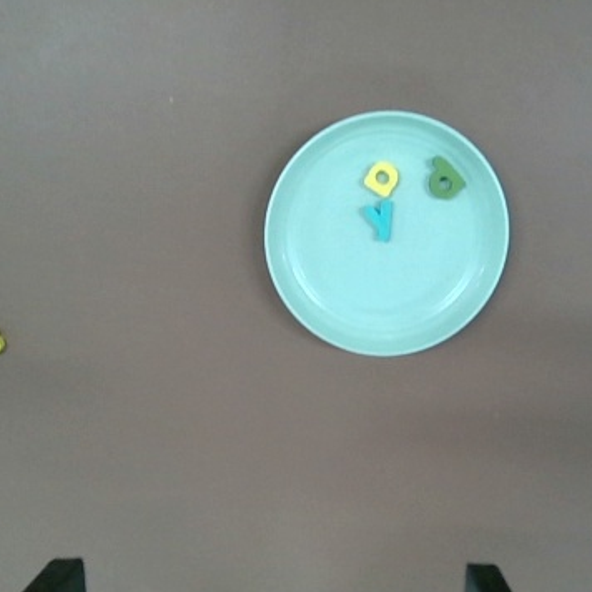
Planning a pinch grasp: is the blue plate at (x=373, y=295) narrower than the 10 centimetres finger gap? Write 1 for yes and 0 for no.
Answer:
0
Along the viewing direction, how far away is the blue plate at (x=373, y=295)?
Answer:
Roughly 56.0 centimetres.
